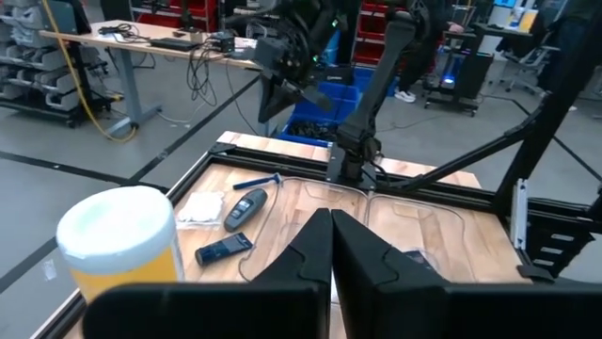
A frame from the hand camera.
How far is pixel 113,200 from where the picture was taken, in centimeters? 33cm or so.
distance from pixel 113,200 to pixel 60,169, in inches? roughly 90in
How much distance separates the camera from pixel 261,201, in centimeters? Somewhere near 65cm.
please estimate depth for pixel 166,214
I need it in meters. The camera is 0.33m from pixel 166,214.
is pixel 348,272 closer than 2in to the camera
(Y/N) N
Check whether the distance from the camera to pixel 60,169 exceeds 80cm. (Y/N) Y
